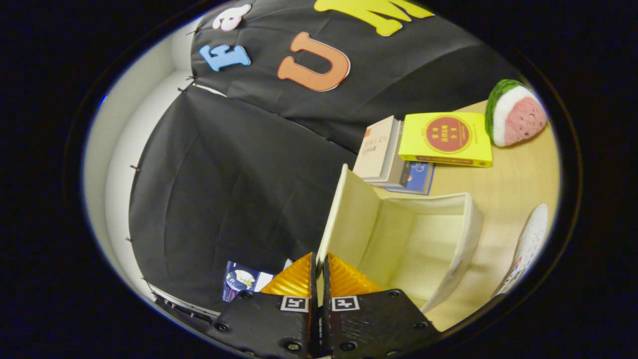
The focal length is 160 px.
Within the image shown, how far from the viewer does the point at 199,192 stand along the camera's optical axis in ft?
2.287

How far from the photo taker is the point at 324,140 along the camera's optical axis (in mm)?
906

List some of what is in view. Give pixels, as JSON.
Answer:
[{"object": "box", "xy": [448, 234]}, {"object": "table", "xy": [513, 174]}, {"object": "shoe", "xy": [528, 247]}]

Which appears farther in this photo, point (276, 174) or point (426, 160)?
point (276, 174)

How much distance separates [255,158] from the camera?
80.1 cm

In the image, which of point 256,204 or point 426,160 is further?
point 256,204

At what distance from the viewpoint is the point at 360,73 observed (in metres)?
0.460

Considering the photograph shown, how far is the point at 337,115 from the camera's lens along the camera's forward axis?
736 millimetres

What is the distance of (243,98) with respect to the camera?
741mm

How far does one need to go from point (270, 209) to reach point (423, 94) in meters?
0.954

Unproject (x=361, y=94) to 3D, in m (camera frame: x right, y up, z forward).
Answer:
(0.161, 0.429, 0.569)

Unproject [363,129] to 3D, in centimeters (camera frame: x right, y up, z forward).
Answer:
(20.3, 31.6, 77.0)

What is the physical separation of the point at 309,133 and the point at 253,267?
981 millimetres

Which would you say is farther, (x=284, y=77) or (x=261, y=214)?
(x=261, y=214)

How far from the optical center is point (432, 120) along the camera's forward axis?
368mm

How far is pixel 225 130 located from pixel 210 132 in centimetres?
10.1

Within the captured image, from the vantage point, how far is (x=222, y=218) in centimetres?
73.8

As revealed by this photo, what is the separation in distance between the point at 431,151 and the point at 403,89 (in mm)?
329
